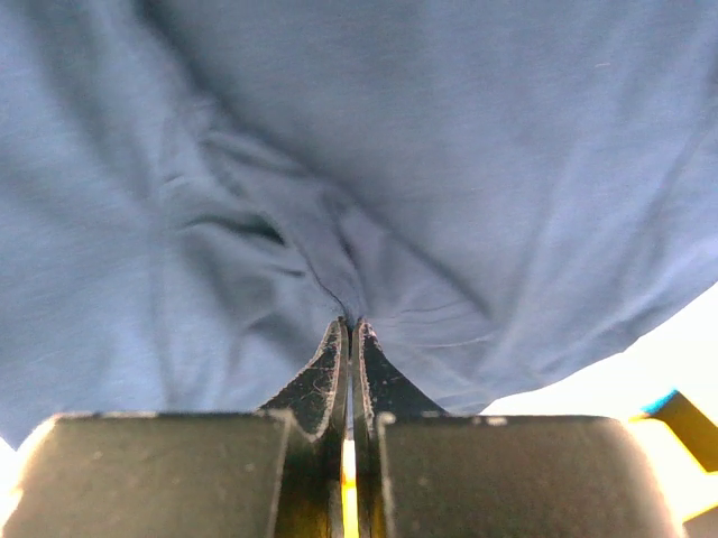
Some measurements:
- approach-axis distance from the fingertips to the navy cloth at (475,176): 6 cm
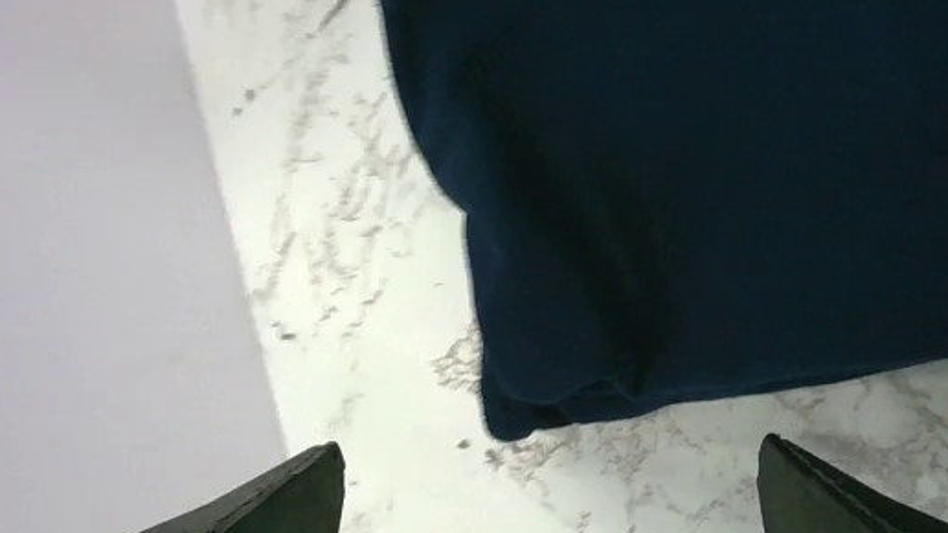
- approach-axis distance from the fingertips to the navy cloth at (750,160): 4 cm
